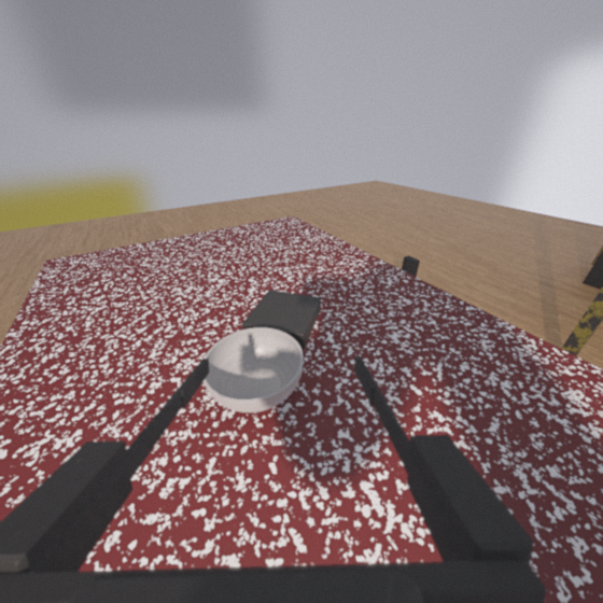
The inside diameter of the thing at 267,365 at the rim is 91 millimeters.
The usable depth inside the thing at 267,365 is 38 millimeters.
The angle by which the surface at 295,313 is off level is 0 deg.
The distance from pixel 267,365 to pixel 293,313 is 80 millimeters.
